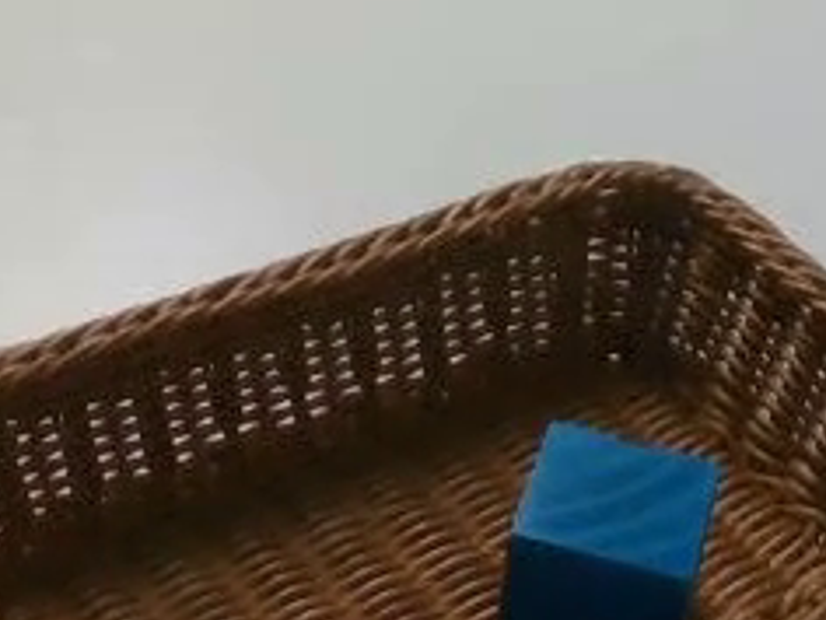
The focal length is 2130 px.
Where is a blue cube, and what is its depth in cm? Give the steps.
Position in the image: (610, 523)
Edges: (512, 546), (694, 583)
Size in the image = sqrt((694 - 512)^2 + (583 - 546)^2) = 186 px
True size ≈ 4.8 cm
Depth = focal length * true size / size in the image = 2130 * 4.8 / 186 = 55.0 cm
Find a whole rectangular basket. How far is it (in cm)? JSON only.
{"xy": [190, 530], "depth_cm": 62.9}
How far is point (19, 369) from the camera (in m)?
0.59
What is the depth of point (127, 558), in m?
0.62
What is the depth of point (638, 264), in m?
0.70
